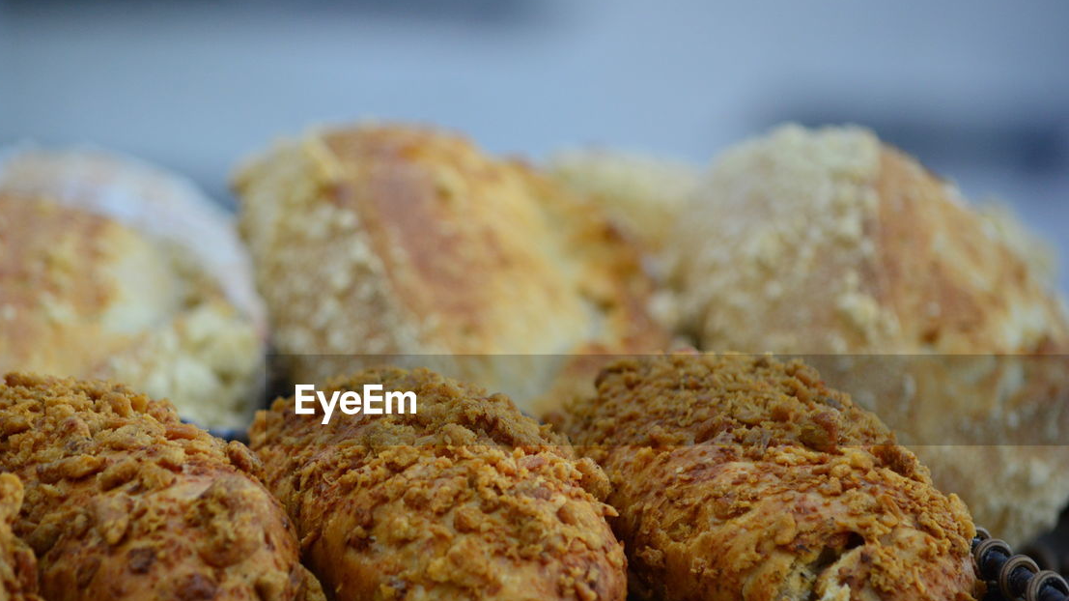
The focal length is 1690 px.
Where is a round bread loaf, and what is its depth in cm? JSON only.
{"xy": [436, 259], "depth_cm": 56.5}
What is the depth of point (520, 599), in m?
0.367
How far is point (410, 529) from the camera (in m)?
0.376
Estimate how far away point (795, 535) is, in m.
0.382
